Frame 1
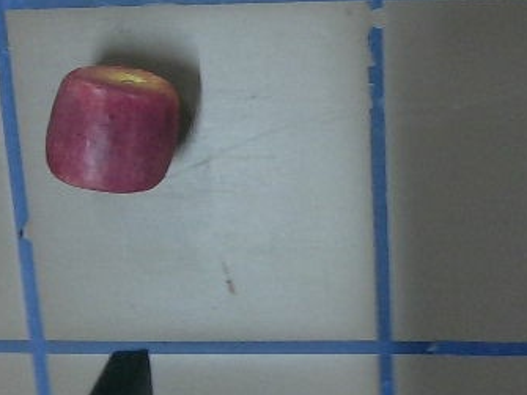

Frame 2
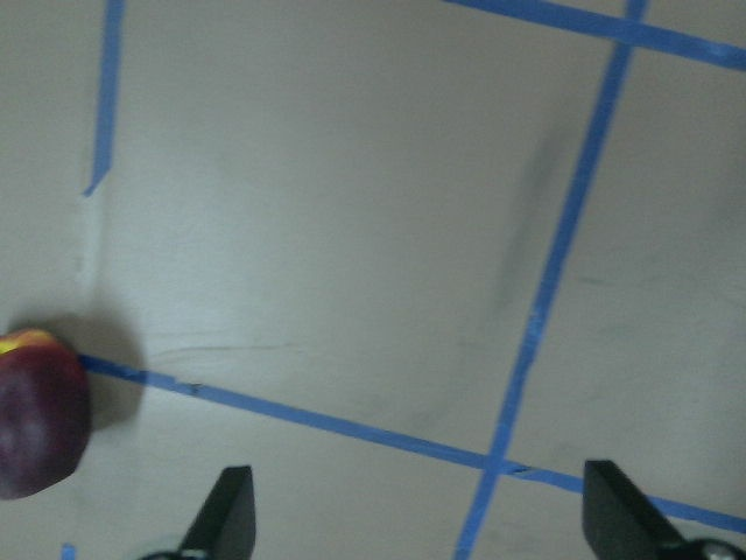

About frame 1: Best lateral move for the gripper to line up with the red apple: left.
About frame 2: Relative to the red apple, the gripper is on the right.
